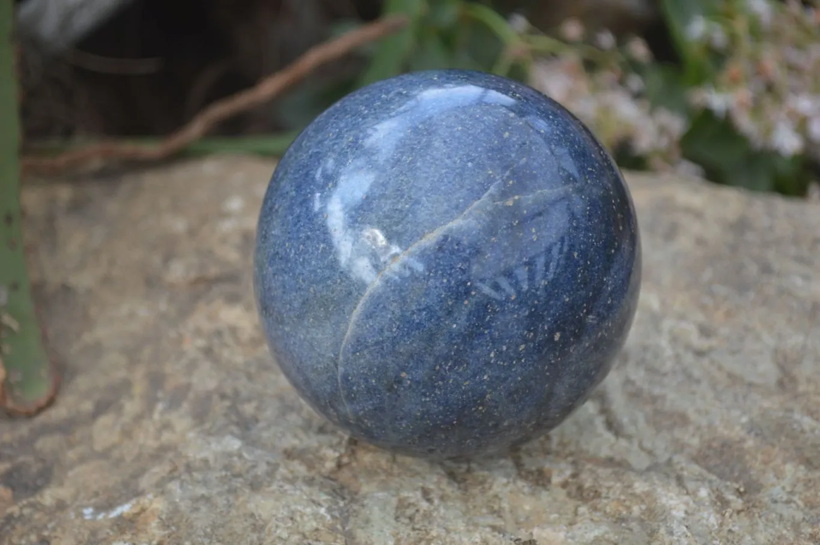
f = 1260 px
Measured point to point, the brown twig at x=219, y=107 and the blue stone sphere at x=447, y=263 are 8 inches apart.
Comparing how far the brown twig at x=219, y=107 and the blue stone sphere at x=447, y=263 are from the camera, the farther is the brown twig.
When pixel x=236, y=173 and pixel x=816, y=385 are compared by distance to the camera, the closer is pixel x=816, y=385.
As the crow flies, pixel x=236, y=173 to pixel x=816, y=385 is 9 inches.
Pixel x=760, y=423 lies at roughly 15 inches from the camera.
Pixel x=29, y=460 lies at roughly 15 inches from the camera.
